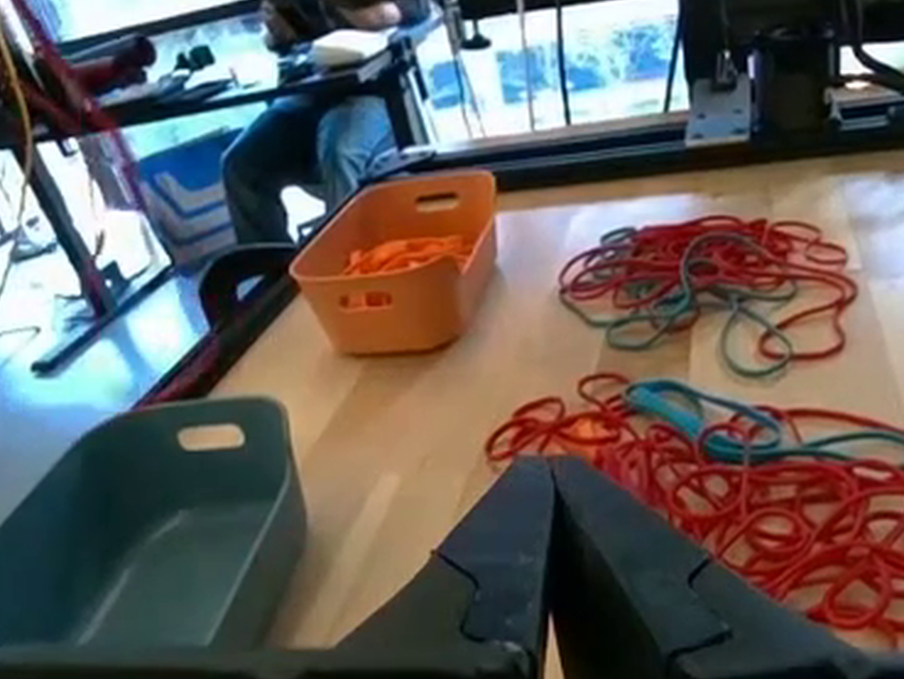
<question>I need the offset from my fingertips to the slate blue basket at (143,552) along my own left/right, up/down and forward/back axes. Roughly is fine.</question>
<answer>167 millimetres left / 158 millimetres down / 215 millimetres forward.</answer>
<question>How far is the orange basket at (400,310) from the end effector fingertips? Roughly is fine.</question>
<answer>354 millimetres.</answer>
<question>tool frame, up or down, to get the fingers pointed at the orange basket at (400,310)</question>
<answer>Down.</answer>
